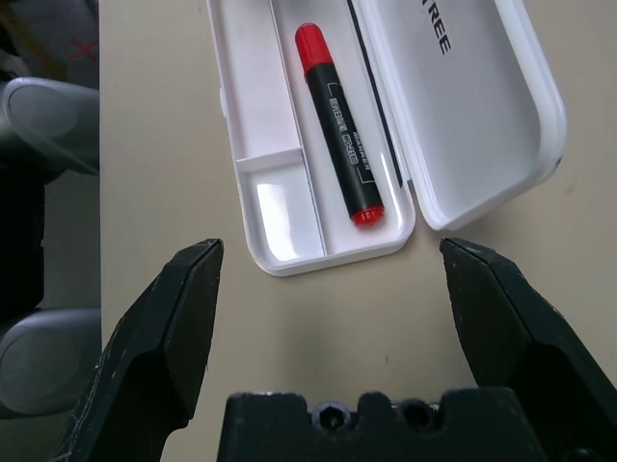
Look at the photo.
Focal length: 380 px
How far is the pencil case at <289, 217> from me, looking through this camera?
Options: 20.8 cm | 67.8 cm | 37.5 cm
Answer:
20.8 cm
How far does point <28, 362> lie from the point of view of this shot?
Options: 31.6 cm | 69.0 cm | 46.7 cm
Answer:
31.6 cm
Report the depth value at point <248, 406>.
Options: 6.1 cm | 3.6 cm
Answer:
6.1 cm
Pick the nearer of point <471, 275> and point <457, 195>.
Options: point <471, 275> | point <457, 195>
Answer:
point <471, 275>
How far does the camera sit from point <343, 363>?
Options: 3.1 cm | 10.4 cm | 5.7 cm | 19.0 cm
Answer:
19.0 cm
